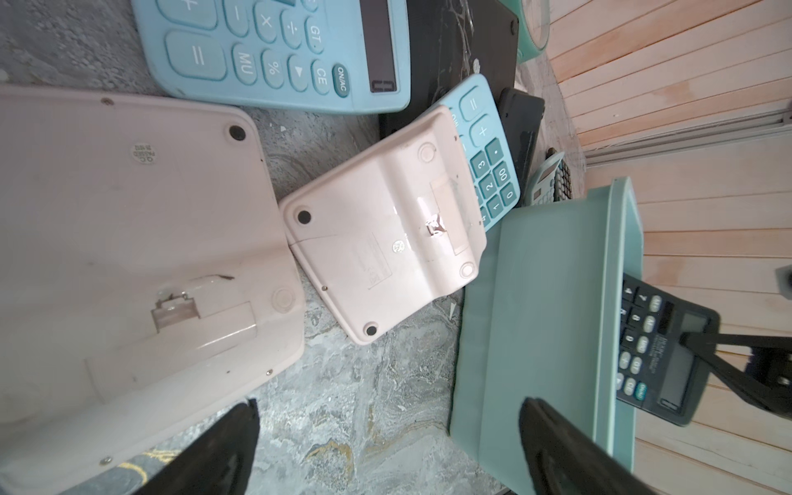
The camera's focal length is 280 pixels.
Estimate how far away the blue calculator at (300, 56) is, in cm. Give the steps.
True span ≈ 14.1 cm
Edges: (145, 56), (409, 56)
Span in pixels = 409 - 145 = 264 px
Distance from the camera = focal length * true span / span in pixels = 280 * 14.1 / 264 = 15.0 cm
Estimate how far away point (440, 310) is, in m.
0.291
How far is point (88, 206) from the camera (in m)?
0.107
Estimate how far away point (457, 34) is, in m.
0.221
